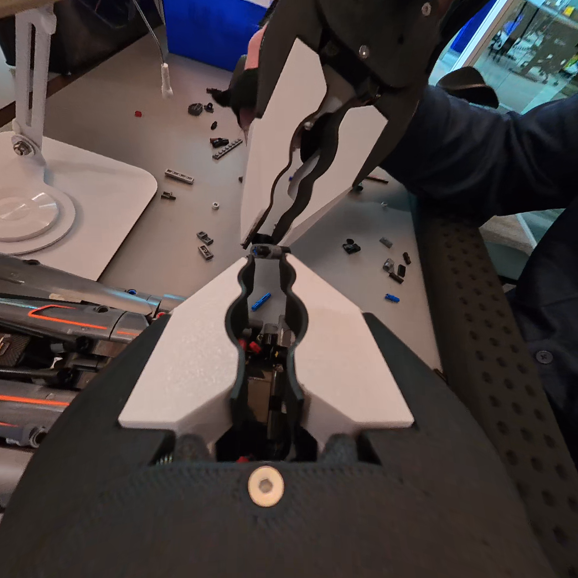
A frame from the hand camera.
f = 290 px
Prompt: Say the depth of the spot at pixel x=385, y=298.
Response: 12.7 inches

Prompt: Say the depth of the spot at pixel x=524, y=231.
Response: 84.2 inches

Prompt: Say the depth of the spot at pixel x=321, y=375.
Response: 2.9 inches

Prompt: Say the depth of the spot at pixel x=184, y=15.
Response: 17.4 inches

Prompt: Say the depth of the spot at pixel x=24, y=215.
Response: 8.8 inches

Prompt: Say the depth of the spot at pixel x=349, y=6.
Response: 5.5 inches

